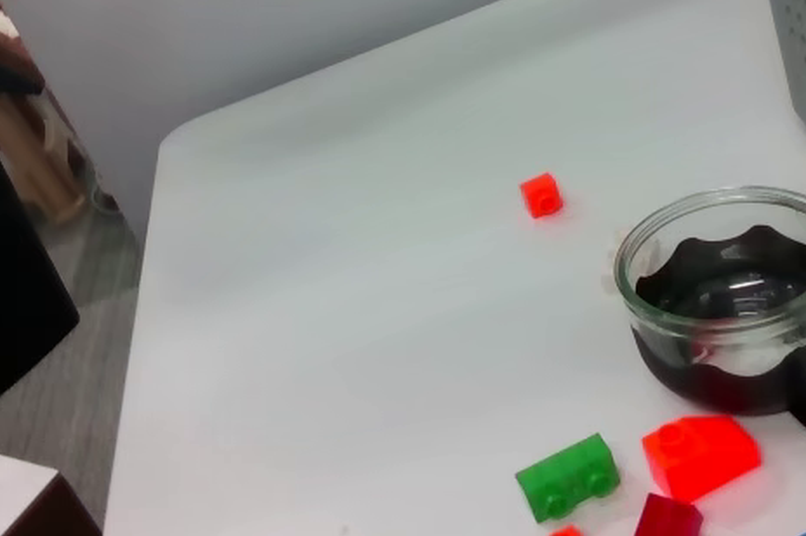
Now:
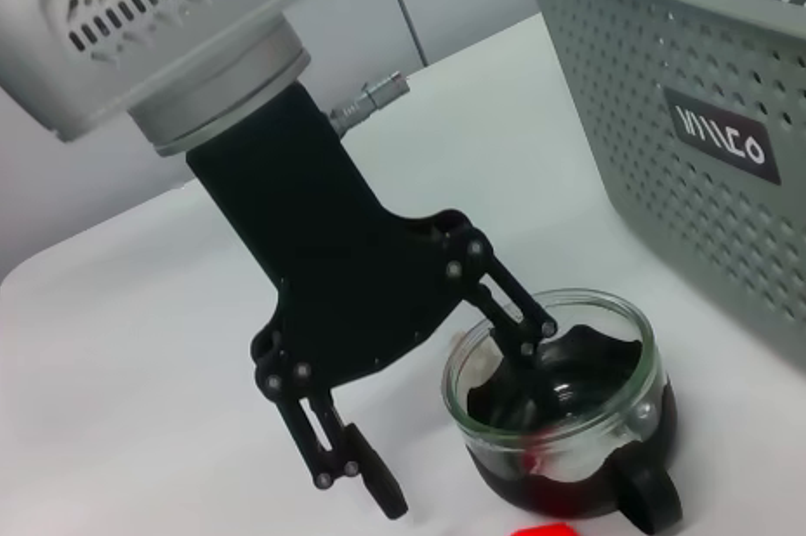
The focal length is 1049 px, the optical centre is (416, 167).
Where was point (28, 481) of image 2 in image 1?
[189, 325]
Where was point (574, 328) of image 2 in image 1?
[753, 228]
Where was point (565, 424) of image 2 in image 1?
[743, 317]
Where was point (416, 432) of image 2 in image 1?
[574, 317]
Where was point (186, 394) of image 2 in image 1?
[342, 260]
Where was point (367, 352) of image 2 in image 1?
moved
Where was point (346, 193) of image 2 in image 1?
moved
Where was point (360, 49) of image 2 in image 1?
out of view
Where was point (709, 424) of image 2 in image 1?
out of view
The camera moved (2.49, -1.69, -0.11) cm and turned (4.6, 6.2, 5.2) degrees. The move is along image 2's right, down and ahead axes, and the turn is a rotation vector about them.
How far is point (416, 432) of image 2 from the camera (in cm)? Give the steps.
Match in image 1: (574, 317)
Lens distortion: small
Corrected for the turn = (574, 317) rotated by (-4.6, -6.2, -5.2) degrees = (478, 392)
Shift in x = 478 - 416 = 62 px
Pixels from centre = 478 - 416 = 62 px
Depth = (focal length * move right - pixels from centre * move ahead) / shift = (1049 * 2.49 - 62 * (-0.11)) / 62 = (2612.01 - (-6.82)) / 62 = 2618.83 / 62 = 42.2 cm
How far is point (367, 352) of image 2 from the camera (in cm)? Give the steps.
Match in image 1: it moved, so can't triangulate
Depth by eye: about 34.2 cm
